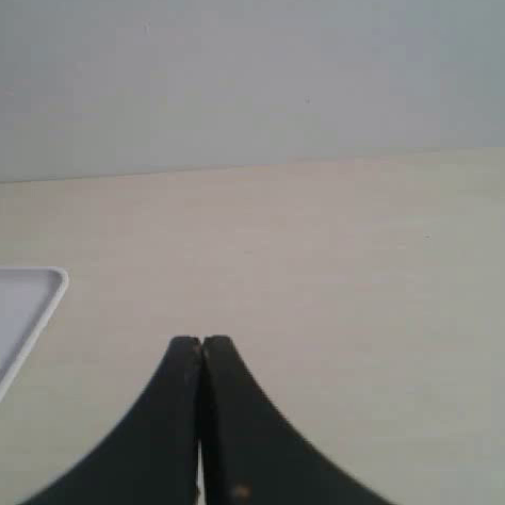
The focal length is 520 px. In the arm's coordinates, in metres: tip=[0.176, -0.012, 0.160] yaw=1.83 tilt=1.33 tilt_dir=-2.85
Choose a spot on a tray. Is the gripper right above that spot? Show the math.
Tray: pixel (9, 312)
Where the gripper would land: below the picture
Offset right in the picture ≈ -0.188 m
Offset up in the picture ≈ 0.259 m
Picture right, in the arm's axes = (cos(yaw), sin(yaw)) = (cos(1.83), sin(1.83)) = (-0.256, 0.967)
Picture up, in the arm's axes = (-sin(yaw), cos(yaw)) = (-0.967, -0.256)
Move = offset right × picture right + offset up × picture up = -0.188 × (-0.256, 0.967) + 0.259 × (-0.967, -0.256) = (-0.202, -0.248) m
New position = tip + move = (0.176, -0.012) + (-0.202, -0.248) = (-0.026, -0.260) m
Distance to move = √((-0.202)² + (-0.248)²) = 0.320 m
Lined up (within 0.02 m)? 0.320 ≥ 0.02, so no
